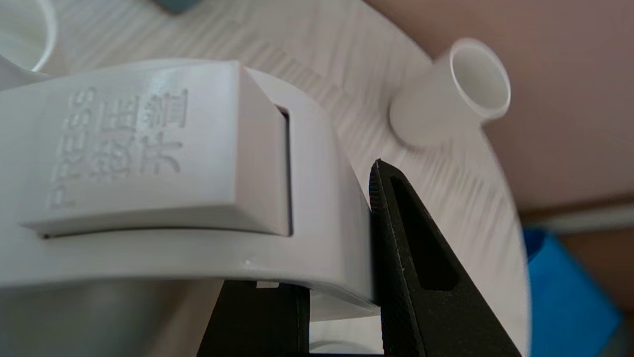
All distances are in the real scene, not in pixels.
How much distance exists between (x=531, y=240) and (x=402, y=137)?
43.1 cm

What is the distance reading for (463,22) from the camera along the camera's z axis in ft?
1.520

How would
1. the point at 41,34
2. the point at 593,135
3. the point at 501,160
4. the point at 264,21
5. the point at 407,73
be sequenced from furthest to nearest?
1. the point at 501,160
2. the point at 593,135
3. the point at 407,73
4. the point at 264,21
5. the point at 41,34

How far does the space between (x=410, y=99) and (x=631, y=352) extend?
0.818 metres

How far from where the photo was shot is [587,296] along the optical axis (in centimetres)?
73.6

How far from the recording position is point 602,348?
29.72 inches

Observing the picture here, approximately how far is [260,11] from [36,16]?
22.1 centimetres

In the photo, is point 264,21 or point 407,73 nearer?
point 264,21

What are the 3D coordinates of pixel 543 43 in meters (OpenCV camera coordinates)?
(0.266, -0.158, 0.455)

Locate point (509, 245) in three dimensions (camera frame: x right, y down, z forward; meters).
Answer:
(0.224, 0.078, 0.449)

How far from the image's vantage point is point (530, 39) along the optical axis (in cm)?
45.6

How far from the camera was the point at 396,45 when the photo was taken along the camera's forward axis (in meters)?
0.468

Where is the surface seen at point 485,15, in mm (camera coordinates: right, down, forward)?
(194, -188, 448)

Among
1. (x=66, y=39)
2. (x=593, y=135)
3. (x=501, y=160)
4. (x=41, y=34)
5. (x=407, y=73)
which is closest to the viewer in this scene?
(x=41, y=34)

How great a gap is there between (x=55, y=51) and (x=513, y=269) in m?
0.472

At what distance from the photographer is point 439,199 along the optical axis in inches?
16.67

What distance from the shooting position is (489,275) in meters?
0.422

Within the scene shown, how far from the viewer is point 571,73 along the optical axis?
1.569ft

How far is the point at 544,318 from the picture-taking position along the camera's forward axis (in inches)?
27.59

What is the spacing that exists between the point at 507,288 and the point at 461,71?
0.243 m

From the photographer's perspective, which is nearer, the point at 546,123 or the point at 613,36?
the point at 613,36

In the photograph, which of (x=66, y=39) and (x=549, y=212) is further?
(x=549, y=212)

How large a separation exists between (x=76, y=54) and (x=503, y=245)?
0.467 m
